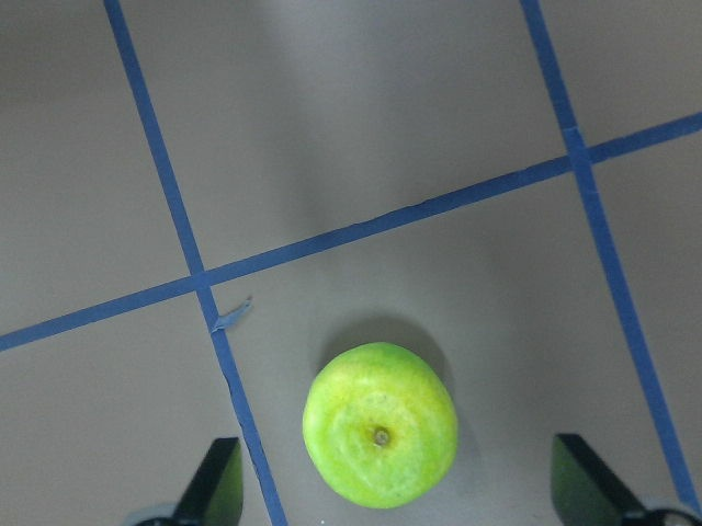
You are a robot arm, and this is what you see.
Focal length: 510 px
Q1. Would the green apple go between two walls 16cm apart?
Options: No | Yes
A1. Yes

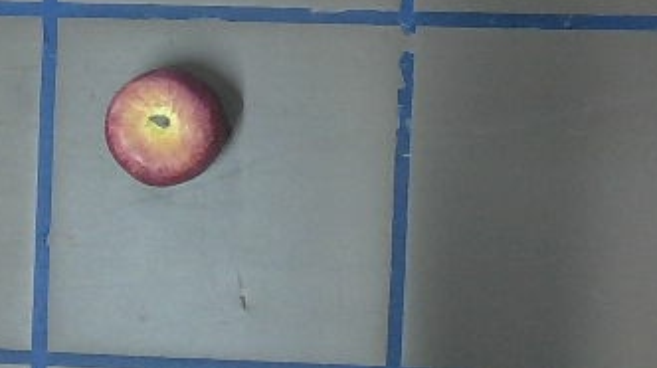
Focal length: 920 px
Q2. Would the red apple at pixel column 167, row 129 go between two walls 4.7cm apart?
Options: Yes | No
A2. No

